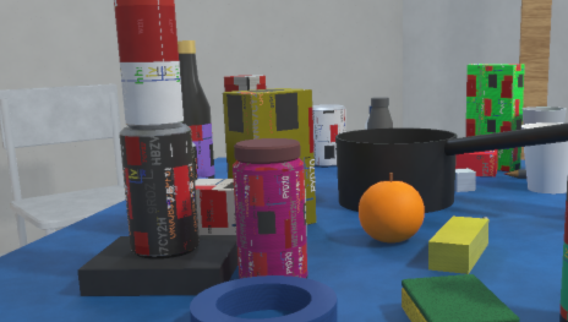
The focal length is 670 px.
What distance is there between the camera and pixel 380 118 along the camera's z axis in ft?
3.562

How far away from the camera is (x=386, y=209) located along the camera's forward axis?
2.346ft

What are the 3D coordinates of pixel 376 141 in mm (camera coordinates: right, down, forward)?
(141, -30, 1016)

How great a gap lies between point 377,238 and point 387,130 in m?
0.316

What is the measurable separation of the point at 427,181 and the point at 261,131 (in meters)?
0.238

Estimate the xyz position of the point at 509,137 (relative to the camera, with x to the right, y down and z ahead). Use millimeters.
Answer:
(278, -29, 808)

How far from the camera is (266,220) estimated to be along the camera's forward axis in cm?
59.2

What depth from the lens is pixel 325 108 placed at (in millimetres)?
1221

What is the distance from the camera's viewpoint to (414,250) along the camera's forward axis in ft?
2.349

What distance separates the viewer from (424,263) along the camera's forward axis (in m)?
0.670

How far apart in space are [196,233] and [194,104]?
332 millimetres

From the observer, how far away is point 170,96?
24.67 inches

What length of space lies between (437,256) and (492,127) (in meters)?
0.562

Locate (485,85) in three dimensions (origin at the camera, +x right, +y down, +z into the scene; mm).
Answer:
(348, -132, 1143)

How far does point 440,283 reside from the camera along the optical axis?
53.9cm

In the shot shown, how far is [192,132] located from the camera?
3.138 ft
